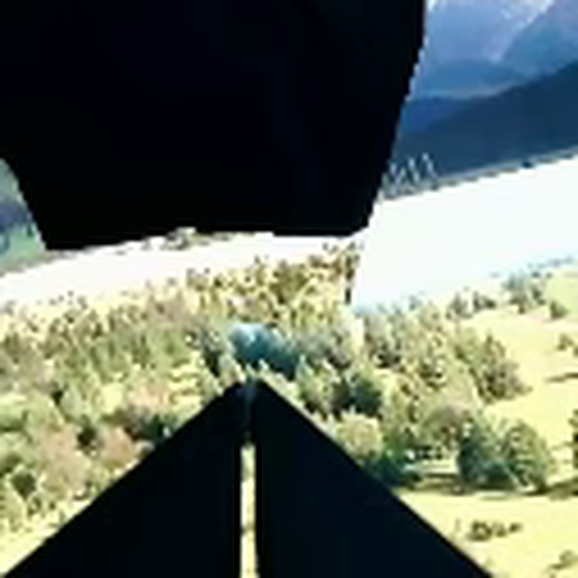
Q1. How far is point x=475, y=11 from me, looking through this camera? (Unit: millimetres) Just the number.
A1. 656

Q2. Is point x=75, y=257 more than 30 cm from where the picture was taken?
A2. Yes

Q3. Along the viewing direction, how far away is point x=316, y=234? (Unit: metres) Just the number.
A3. 0.551

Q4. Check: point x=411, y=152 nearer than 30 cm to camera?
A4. No

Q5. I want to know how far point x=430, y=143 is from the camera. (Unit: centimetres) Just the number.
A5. 62.2

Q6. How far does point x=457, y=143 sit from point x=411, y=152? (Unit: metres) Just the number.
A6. 0.027

